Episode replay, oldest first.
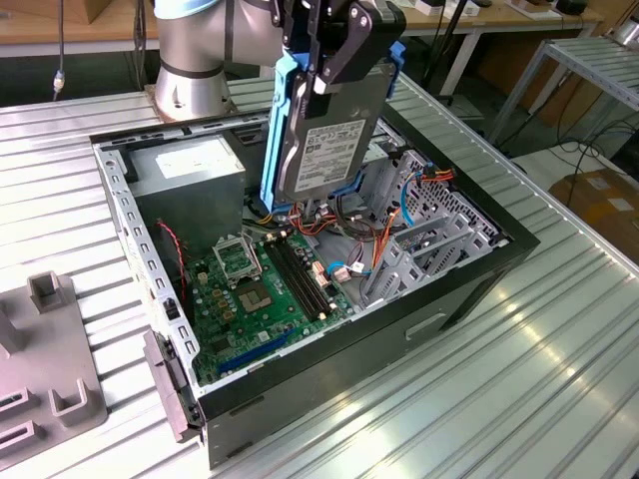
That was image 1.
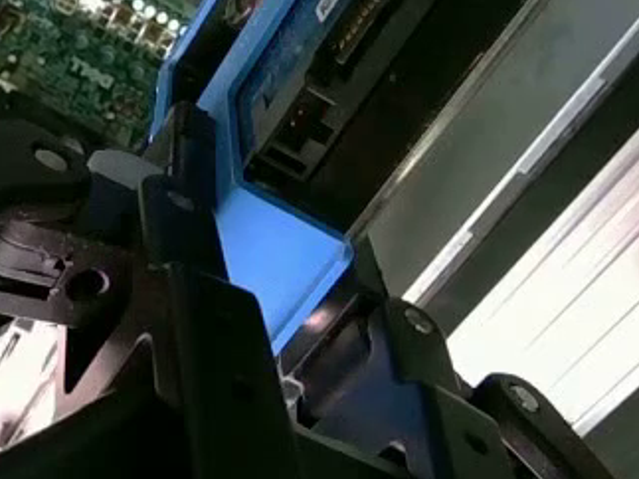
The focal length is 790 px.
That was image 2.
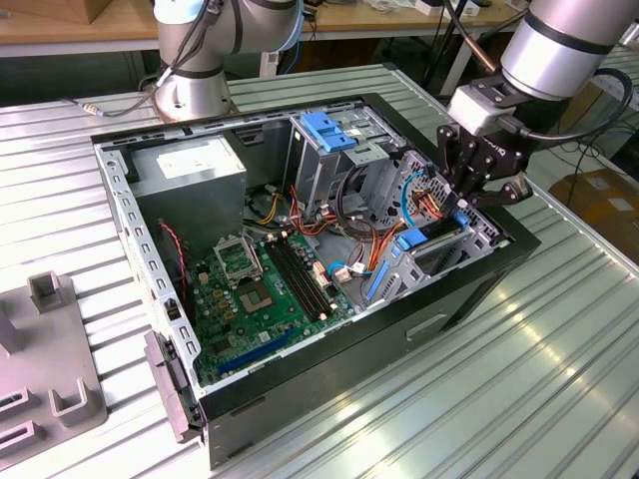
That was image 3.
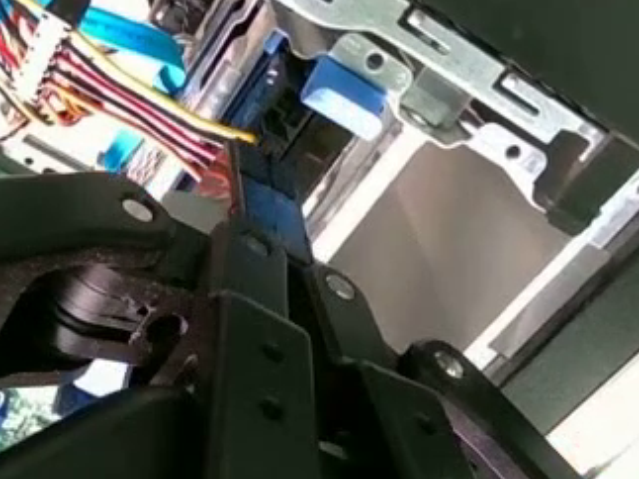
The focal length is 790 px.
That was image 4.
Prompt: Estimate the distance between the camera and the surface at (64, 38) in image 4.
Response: 14.3 cm

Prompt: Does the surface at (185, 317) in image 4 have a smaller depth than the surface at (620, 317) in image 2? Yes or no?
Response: yes

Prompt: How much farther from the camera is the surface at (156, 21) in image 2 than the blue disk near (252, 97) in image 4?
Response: 25.3 cm

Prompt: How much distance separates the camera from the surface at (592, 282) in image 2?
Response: 56.7 cm

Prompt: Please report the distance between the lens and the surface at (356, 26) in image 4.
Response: 14.4 cm

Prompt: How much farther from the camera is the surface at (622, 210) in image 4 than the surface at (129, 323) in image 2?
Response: 7.2 cm

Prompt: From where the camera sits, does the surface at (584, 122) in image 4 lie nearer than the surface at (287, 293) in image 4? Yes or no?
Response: no

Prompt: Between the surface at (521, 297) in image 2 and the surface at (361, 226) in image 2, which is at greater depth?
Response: the surface at (521, 297) in image 2

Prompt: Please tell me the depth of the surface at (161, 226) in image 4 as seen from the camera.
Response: 11.5 cm

